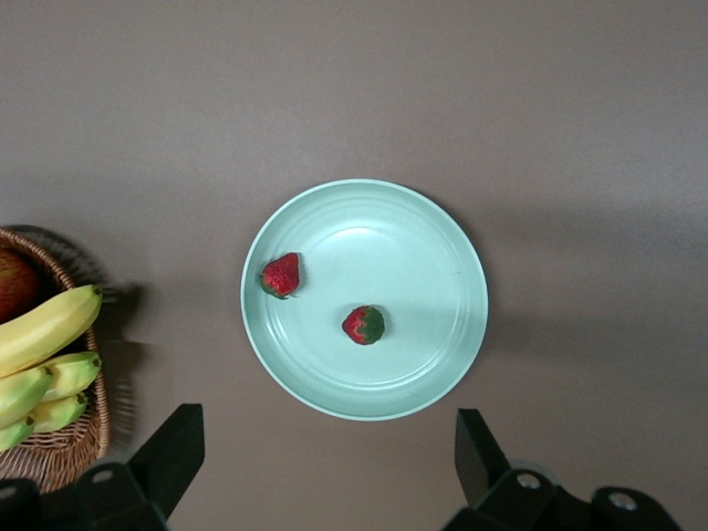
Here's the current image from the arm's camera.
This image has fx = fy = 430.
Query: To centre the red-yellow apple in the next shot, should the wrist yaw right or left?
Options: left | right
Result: left
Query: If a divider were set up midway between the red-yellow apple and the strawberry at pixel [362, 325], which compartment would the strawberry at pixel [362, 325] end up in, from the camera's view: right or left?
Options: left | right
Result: right
